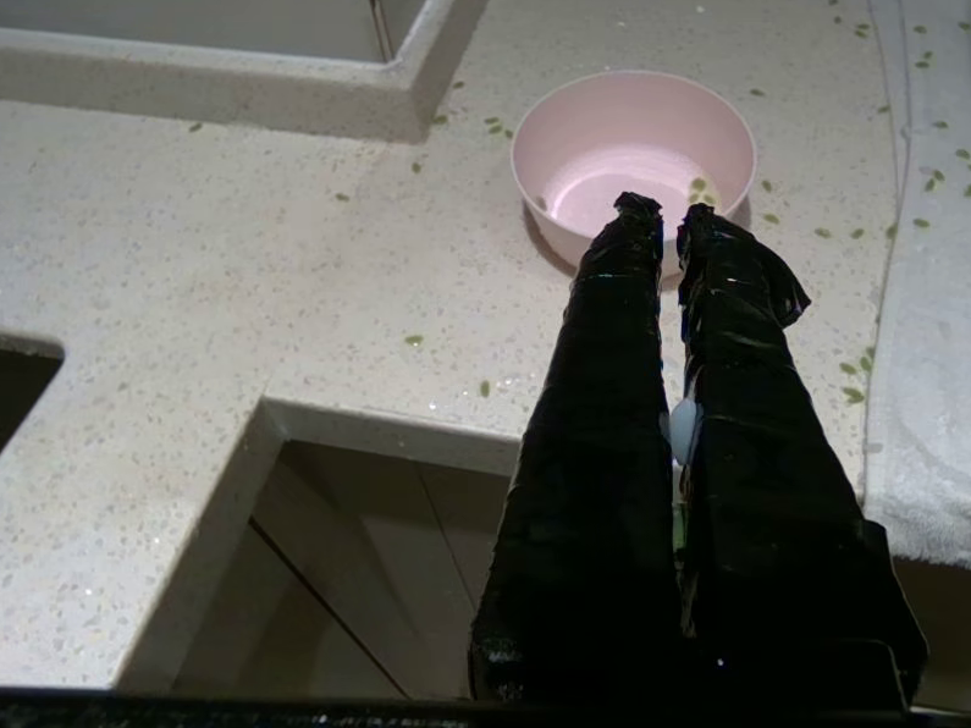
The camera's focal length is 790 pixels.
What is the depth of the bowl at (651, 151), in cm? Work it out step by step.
Actual size ≈ 12.4 cm
Edges: (518, 188), (747, 125)
Size in the image = √((747 − 518)² + (188 − 125)²) = 238 px
Depth = focal length × actual size ÷ size in the image = 790 × 12.4 ÷ 238 = 41.2 cm
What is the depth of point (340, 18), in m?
0.423
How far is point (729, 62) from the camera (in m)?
0.521
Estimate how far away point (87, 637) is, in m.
0.297
